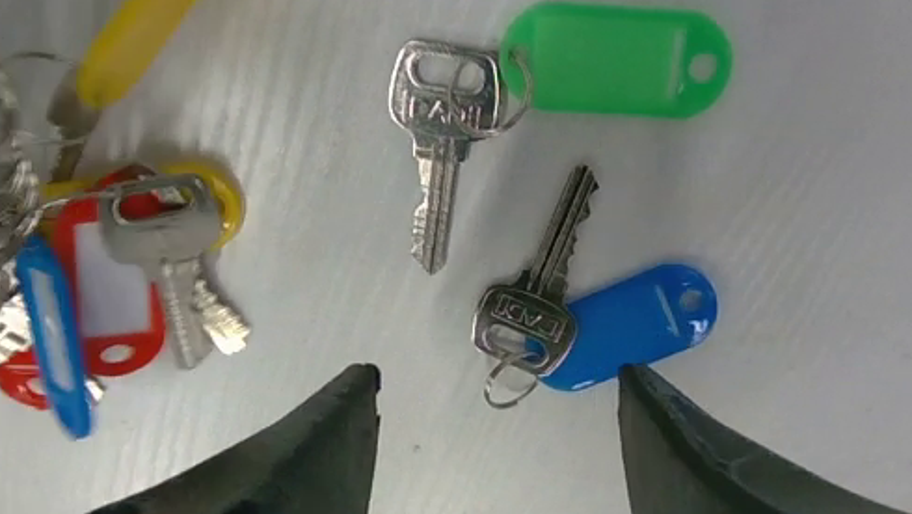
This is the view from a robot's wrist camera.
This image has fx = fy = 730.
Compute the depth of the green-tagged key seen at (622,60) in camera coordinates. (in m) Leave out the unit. 0.152
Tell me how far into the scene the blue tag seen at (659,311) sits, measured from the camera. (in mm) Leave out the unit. 175
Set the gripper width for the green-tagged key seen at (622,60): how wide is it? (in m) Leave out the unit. 0.021
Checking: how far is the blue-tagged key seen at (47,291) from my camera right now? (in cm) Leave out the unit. 16.7
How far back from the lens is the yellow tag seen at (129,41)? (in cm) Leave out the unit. 15.1
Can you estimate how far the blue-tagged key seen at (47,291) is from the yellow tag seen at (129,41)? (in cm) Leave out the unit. 6.1
